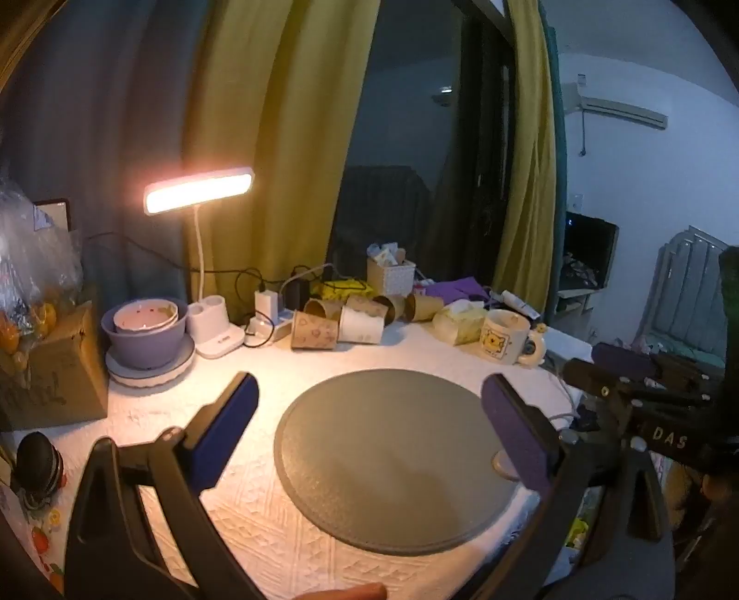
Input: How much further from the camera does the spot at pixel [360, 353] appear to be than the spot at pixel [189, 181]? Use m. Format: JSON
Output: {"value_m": 0.25}
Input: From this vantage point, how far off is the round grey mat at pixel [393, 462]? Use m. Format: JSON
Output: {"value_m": 0.29}
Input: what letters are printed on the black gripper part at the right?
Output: it says "DAS" in light letters.
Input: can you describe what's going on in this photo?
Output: a two-jawed gripper reaches over a table with a white cloth and a grey disc in the middle. a lamp, bowls, paper cups and a mug sit toward the back, in front of yellow and dark curtains. off to the right there's a dim room with an air conditioner on the wall and a metal bed frame.
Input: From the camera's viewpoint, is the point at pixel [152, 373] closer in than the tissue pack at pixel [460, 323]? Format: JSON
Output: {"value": true}
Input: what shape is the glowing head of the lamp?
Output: a long, flat bar with rounded corners
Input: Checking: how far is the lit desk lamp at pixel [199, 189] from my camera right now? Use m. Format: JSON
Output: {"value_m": 0.30}
